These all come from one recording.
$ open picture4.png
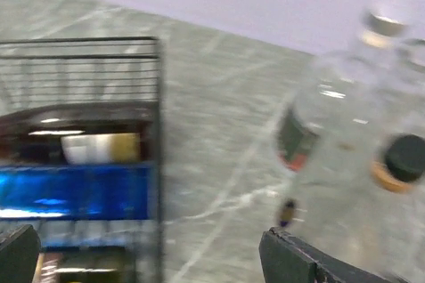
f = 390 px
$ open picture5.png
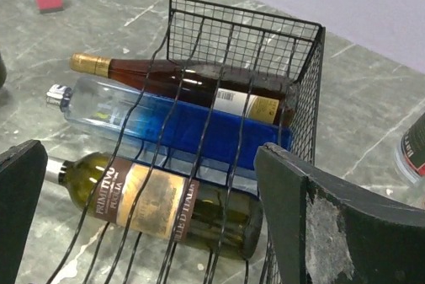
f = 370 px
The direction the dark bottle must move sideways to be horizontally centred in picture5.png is right.
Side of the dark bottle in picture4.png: left.
